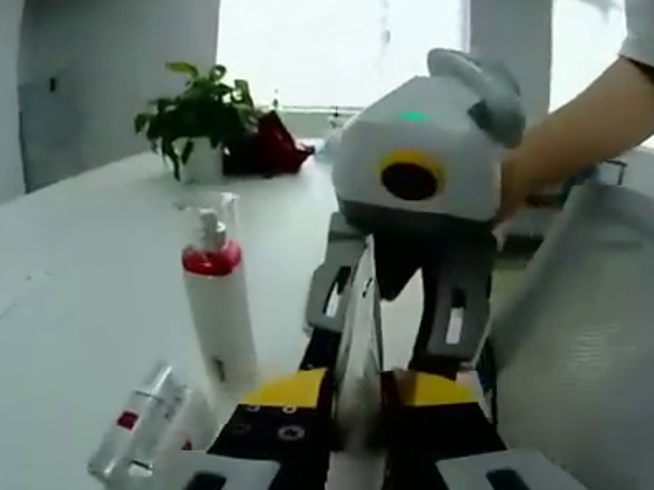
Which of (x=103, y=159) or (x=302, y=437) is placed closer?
(x=302, y=437)

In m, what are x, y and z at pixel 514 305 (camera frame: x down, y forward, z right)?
(0.061, 0.298, 0.176)

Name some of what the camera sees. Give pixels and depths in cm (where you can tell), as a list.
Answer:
- pouch [360,328]
- white table [24,295]
- potted plant [197,121]: 85.9 cm
- red collar [212,259]: 22.9 cm

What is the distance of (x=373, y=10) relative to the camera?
6.650 ft

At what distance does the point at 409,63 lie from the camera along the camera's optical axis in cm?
215.3

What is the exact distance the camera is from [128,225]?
631 millimetres

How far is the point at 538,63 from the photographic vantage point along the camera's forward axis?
6.394ft

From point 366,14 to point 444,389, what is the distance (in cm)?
255.2

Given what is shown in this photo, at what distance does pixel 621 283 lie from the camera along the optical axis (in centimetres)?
19.0

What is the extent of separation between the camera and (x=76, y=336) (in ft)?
1.037

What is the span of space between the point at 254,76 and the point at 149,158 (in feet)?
4.158

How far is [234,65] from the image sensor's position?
2.248m

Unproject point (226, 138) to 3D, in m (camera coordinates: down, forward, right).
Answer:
(-0.284, 0.894, -0.277)

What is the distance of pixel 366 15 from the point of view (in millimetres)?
2046

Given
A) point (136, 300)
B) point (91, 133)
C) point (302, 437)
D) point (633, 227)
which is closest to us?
point (302, 437)

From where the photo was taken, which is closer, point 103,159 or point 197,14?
point 197,14

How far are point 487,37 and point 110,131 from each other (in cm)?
306.3

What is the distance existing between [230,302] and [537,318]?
9.72 inches
